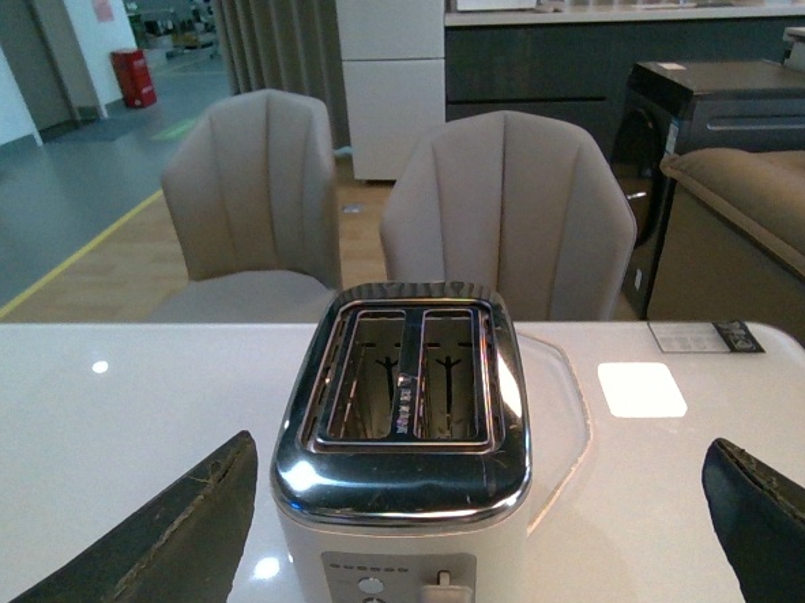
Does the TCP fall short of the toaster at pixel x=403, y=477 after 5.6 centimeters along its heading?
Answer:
Yes
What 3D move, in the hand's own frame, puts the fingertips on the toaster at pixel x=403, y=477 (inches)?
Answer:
You'd move 1.0 inches to the left, 5.5 inches down and 5.2 inches forward.
